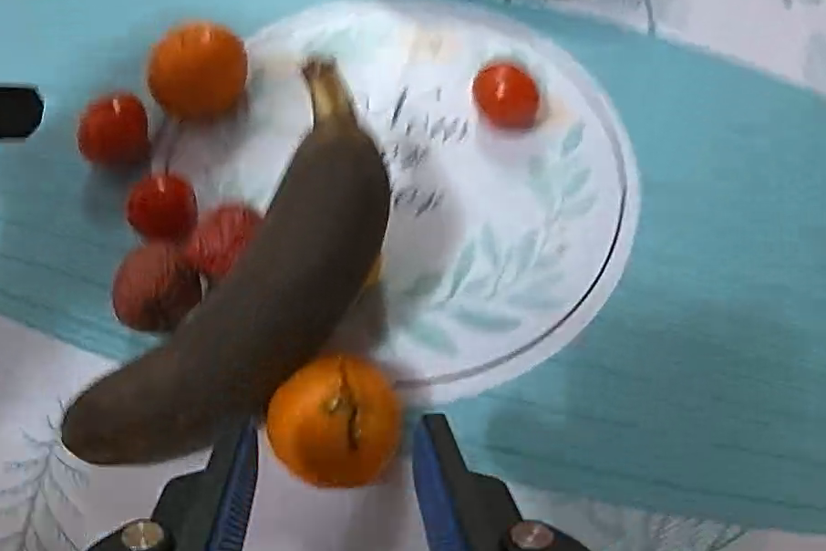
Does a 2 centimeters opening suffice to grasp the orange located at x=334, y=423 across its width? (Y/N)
N

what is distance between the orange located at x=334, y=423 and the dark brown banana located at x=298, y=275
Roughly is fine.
4 centimeters

